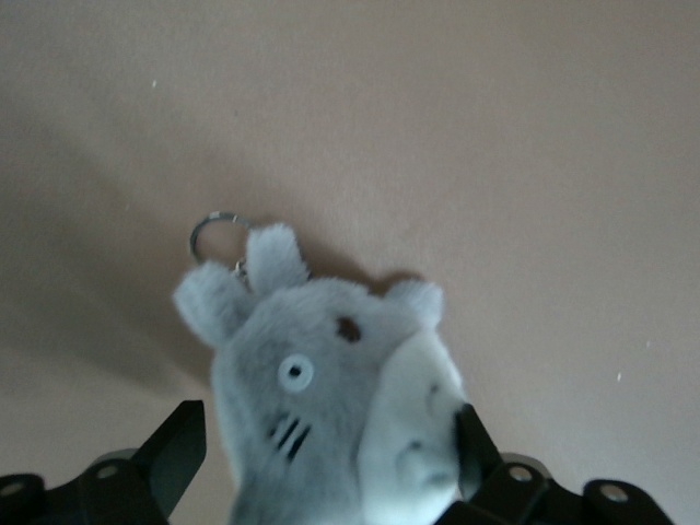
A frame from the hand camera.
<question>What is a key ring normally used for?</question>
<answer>It is used to hold keys together or attach them to a charm.</answer>
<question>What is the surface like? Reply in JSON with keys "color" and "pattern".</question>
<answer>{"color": "beige-grey", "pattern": "plain"}</answer>
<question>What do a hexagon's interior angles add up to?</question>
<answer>The interior angles of a hexagon add up to 720 degrees.</answer>
<question>Could you estimate how far the toy seen at (x=328, y=405) is from the camera, in inches? Answer in a sentence.</question>
<answer>It's about 5.2 in away.</answer>
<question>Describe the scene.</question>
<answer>A fuzzy grey and white plush character with a metal ring attached lies on a plain beige-grey surface. Two black gripper fingers reach in from the lower left and right, on either side of it. The light is dim, and soft shadows fall across the surface to the left.</answer>
